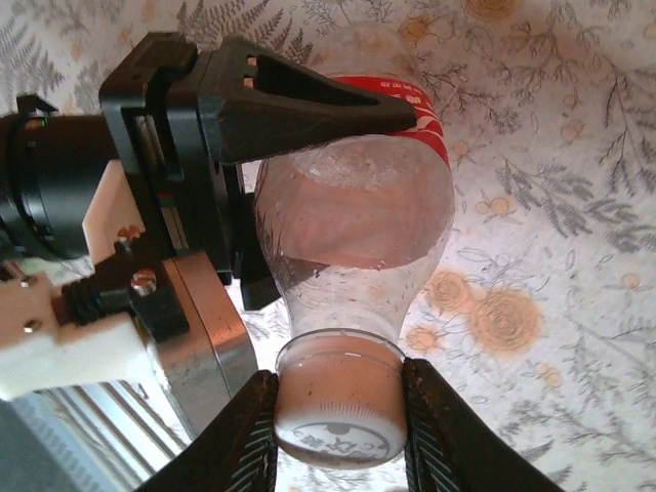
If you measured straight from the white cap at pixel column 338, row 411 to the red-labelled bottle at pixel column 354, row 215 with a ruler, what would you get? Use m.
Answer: 0.056 metres
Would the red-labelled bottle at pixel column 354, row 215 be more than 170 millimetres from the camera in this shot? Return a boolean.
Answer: false
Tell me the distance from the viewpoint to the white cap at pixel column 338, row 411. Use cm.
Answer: 7.6 centimetres
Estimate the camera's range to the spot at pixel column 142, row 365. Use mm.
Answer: 95 millimetres
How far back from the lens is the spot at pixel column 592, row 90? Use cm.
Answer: 24.6 centimetres
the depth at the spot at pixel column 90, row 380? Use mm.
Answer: 90 millimetres
